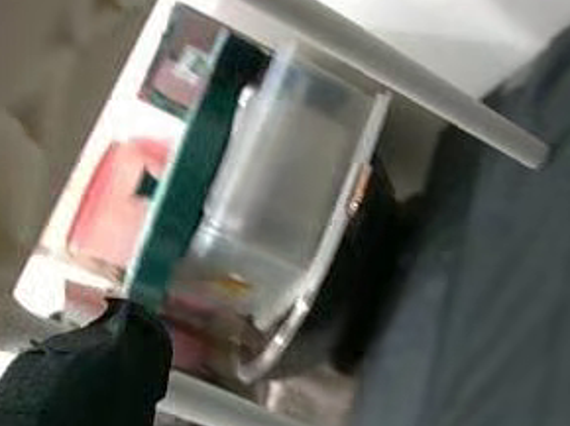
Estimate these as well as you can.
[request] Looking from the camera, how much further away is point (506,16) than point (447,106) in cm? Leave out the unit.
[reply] 11.1
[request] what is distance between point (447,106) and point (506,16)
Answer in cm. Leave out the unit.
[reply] 17.8
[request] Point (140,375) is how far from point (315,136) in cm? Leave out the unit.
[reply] 86.9
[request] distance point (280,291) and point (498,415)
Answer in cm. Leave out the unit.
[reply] 35.0
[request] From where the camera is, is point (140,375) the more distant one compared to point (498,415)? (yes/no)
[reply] No
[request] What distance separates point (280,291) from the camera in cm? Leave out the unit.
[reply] 95.4
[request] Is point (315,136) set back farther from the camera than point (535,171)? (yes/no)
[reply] Yes
